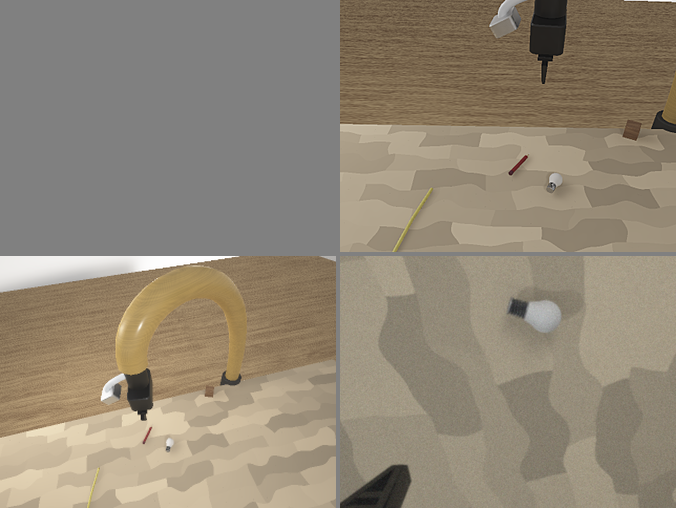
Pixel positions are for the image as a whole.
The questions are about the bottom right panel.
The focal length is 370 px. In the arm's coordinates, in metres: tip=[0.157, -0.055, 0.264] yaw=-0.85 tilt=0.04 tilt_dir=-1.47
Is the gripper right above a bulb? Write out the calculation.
Bulb: pixel (536, 313)
Where the gripper would land: (528, 257)
Gap right in the picture ≈ 0.004 m
Gap up in the picture ≈ -0.044 m
Picture right, in the arm's axes = (cos(yaw), sin(yaw)) = (cos(-0.85), sin(-0.85)) = (0.660, -0.751)
Picture up, in the arm's axes = (-sin(yaw), cos(yaw)) = (0.751, 0.660)
Move = gap right · picture right + gap up · picture up = 0.004 · (0.660, -0.751) + (-0.044) · (0.751, 0.660) = (-0.030, -0.032) m
Target = tip + move = (0.157, -0.055) + (-0.030, -0.032) = (0.127, -0.087) m
Distance to move = √((-0.030)² + (-0.032)²) = 0.044 m
Lined up (within 0.02 m)? 0.044 ≥ 0.02, so no
